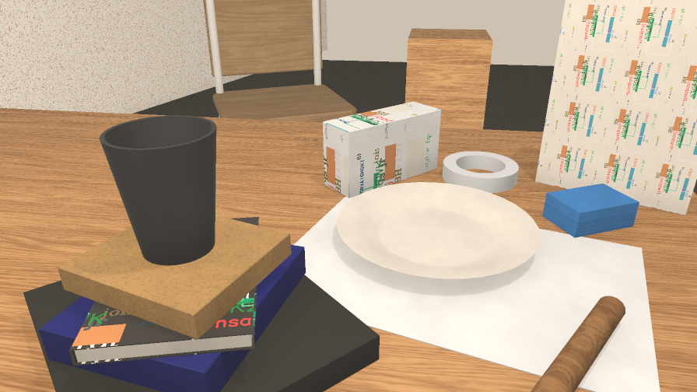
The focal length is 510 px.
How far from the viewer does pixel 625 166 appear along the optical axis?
70.8cm

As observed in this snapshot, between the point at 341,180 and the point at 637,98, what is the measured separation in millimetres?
411

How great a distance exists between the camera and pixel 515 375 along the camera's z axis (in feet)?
1.402

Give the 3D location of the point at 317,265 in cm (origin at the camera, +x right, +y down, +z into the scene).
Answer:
(-3.5, 7.9, 57.8)

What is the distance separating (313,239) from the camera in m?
0.632

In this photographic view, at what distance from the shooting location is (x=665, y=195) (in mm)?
692

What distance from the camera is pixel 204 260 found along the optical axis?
41.2cm

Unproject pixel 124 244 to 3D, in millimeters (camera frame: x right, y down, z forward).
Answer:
(-191, 41, 434)

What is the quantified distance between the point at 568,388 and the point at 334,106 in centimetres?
142.8

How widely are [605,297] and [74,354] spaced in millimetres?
454

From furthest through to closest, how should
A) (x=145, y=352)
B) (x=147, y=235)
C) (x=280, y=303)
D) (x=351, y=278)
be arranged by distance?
1. (x=351, y=278)
2. (x=280, y=303)
3. (x=147, y=235)
4. (x=145, y=352)

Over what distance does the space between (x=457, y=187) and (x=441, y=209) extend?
1.90 inches

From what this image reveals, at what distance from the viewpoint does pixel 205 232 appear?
0.409 m

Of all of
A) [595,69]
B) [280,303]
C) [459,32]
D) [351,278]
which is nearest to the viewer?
[280,303]

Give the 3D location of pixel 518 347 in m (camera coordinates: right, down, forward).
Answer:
(0.152, 0.136, 0.456)

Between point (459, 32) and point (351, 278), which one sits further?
point (459, 32)

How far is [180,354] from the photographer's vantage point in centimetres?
36.5

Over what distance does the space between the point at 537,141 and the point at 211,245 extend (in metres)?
0.732

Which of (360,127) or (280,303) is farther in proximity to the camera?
(360,127)

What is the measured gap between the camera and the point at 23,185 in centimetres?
78.6

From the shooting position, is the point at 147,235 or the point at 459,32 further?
the point at 459,32

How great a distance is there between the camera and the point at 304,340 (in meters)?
0.426

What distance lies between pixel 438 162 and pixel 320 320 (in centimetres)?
48.2
